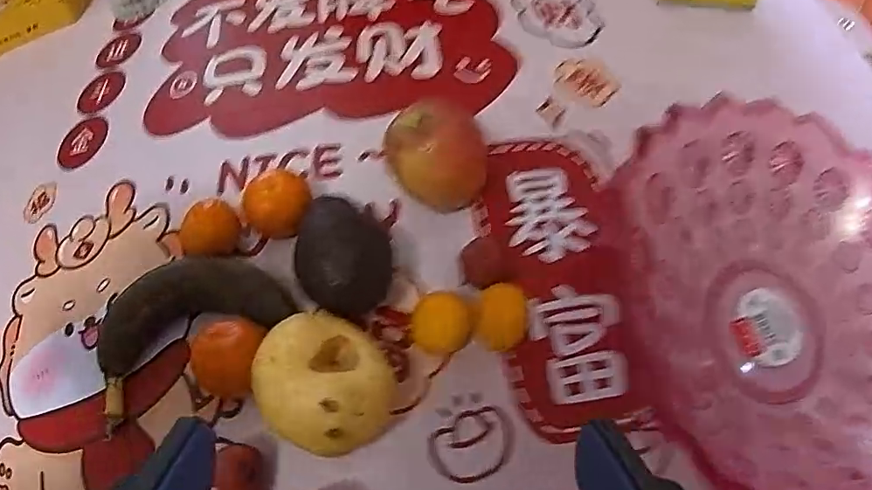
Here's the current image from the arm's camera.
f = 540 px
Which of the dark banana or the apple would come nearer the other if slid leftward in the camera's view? The apple.
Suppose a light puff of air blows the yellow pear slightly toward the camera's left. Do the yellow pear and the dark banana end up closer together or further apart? Closer together.
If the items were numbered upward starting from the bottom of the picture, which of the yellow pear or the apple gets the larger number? The apple.
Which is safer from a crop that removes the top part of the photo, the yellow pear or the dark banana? The yellow pear.
